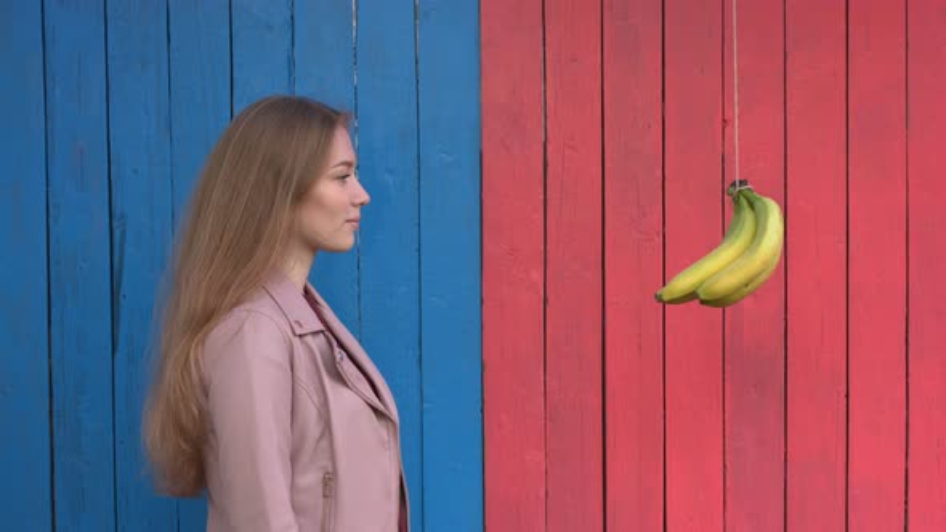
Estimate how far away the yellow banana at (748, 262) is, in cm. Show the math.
Opposite edges: (767, 196), (721, 306)
Physical size: about 25.6 cm
Apparent size = sqrt((767 - 721)^2 + (306 - 196)^2) = 119 px
Focal length: about 980 px
Distance = focal length * physical size / apparent size = 980 * 25.6 / 119 = 210.8 cm
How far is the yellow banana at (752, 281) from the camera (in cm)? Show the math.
Opposite edges: (700, 303), (782, 249)
Physical size: about 21.2 cm
Apparent size = sqrt((782 - 700)^2 + (303 - 249)^2) = 98 px
Distance = focal length * physical size / apparent size = 980 * 21.2 / 98 = 212.0 cm
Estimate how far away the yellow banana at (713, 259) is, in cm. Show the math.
Opposite edges: (745, 199), (664, 304)
Physical size: about 29.5 cm
Apparent size = sqrt((745 - 664)^2 + (304 - 199)^2) = 133 px
Distance = focal length * physical size / apparent size = 980 * 29.5 / 133 = 217.4 cm
